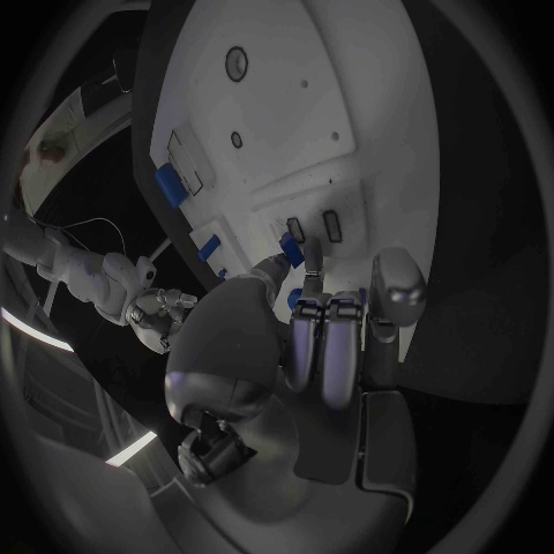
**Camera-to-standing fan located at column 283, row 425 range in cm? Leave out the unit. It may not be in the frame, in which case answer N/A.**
N/A

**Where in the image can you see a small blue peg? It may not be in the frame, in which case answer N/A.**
column 292, row 251

